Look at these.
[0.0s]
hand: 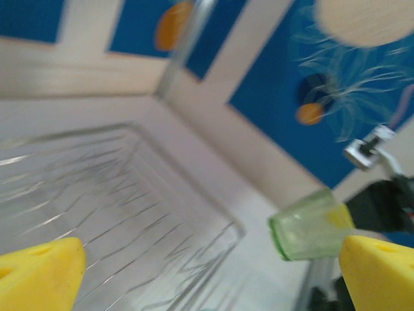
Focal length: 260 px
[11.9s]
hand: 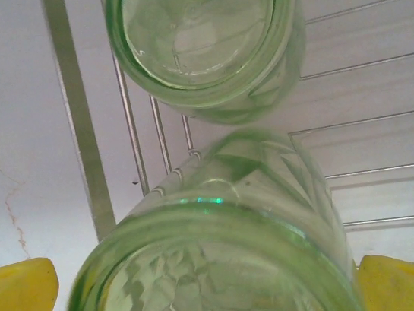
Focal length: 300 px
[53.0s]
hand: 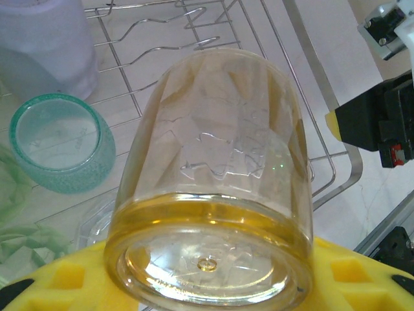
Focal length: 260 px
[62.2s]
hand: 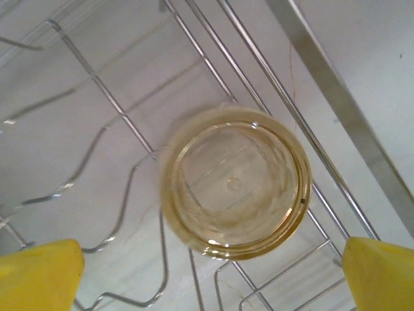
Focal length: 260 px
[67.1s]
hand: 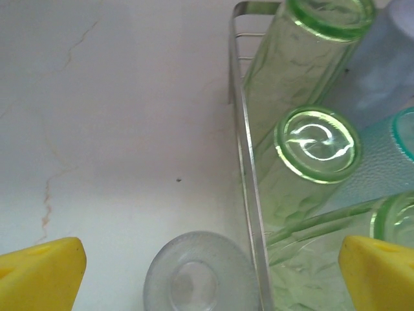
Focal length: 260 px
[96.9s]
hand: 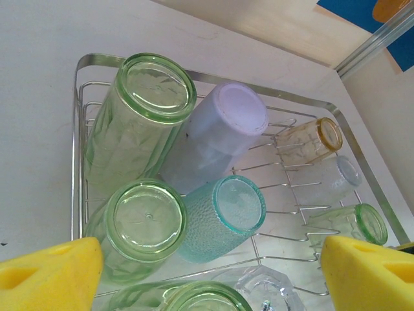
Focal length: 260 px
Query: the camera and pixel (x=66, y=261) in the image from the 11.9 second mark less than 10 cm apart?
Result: No.
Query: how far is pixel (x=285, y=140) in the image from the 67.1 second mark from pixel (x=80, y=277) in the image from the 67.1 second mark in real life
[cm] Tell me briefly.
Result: Straight line: 14.2 cm.
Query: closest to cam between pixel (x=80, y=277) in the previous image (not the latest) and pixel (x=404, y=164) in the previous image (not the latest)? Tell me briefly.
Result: Pixel (x=80, y=277) in the previous image (not the latest) is nearer.
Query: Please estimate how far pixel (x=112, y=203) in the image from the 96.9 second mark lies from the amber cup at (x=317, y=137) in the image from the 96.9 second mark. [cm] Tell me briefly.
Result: ~31.0 cm
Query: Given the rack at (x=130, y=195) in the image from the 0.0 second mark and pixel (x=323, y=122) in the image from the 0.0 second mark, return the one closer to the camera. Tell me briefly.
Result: Looks like the rack at (x=130, y=195) in the image from the 0.0 second mark.
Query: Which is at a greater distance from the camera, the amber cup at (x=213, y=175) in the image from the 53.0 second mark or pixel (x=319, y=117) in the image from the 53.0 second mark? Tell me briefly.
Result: Pixel (x=319, y=117) in the image from the 53.0 second mark is further away.
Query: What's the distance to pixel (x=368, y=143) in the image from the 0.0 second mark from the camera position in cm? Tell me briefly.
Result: It's about 34.0 cm away.
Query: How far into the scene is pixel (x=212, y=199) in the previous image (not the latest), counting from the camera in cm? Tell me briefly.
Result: 26.8 cm, roughly.
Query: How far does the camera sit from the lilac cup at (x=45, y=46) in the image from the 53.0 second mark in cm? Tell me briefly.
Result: 16.4 cm or so.
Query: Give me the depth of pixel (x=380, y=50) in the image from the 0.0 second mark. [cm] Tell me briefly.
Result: Maybe 59.7 cm.
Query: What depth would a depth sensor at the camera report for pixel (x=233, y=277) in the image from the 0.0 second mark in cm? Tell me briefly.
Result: It's roughly 48.5 cm from the lens.
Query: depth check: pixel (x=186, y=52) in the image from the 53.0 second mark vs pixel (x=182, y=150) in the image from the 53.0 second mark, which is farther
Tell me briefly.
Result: I'd go with pixel (x=186, y=52) in the image from the 53.0 second mark.
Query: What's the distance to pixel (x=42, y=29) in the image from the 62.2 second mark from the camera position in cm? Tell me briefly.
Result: 17.6 cm from the camera.
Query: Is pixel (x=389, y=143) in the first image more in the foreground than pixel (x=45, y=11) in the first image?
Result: No.
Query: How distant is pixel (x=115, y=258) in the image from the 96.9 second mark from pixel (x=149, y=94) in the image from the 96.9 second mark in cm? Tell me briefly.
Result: My estimate is 11.5 cm.
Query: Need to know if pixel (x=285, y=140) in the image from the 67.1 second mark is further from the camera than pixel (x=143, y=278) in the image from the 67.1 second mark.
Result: No.
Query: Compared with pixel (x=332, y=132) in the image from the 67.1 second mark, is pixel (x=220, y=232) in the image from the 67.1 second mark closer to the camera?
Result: No.
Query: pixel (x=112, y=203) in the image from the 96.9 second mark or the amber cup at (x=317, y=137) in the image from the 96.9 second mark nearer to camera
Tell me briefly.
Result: Pixel (x=112, y=203) in the image from the 96.9 second mark is closest.
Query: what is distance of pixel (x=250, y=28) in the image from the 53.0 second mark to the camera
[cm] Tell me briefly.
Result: About 39.5 cm.
